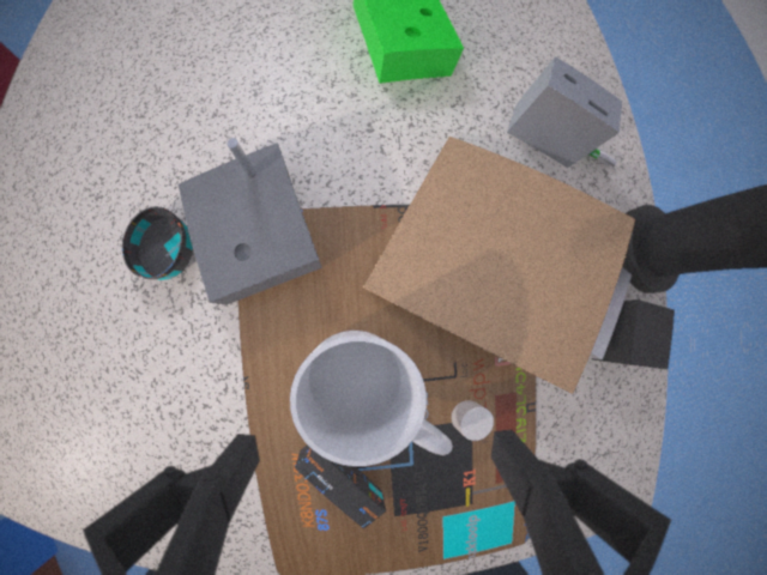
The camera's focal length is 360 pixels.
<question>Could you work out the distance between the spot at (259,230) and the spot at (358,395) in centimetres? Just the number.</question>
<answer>13.8</answer>
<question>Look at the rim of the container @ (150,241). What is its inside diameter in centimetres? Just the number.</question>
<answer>5.4</answer>
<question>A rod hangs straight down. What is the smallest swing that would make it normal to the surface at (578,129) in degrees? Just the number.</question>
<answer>90</answer>
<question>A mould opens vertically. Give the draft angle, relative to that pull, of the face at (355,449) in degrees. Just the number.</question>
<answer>0</answer>
